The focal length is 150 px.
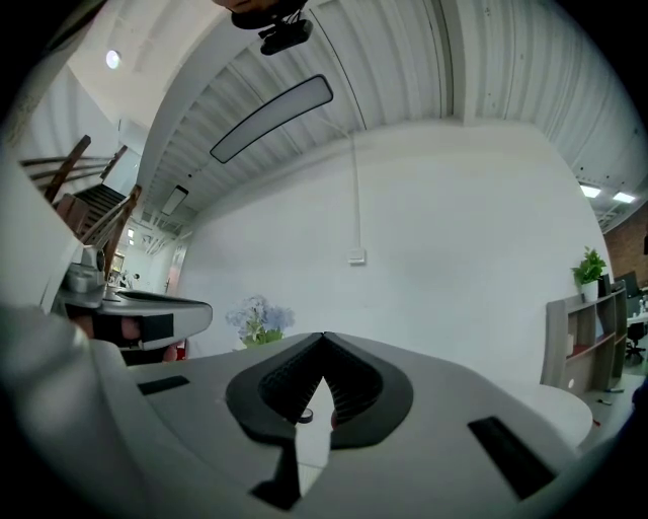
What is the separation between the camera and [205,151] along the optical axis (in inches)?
53.67

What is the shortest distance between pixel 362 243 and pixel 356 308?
0.362 m

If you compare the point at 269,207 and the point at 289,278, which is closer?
the point at 289,278

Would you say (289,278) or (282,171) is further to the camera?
(282,171)

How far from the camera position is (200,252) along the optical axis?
1853 mm

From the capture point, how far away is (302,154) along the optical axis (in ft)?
4.804

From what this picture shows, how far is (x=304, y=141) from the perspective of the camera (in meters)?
1.364

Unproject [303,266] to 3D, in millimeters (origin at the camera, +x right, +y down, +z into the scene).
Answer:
(-136, 56, 989)

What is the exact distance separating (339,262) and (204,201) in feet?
9.480

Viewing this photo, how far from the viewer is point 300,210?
1.170 metres

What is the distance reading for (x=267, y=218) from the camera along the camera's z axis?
1.332m

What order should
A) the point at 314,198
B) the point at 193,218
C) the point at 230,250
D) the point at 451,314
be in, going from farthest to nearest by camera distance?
1. the point at 193,218
2. the point at 230,250
3. the point at 314,198
4. the point at 451,314

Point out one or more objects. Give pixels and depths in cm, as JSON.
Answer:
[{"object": "switch", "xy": [355, 261], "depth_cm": 82.8}]

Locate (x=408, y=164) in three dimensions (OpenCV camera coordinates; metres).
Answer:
(0.583, -0.640, 0.880)

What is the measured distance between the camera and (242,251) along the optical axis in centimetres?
134.8

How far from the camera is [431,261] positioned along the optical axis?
665 millimetres

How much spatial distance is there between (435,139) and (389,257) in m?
1.050

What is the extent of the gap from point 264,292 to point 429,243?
43.28 inches
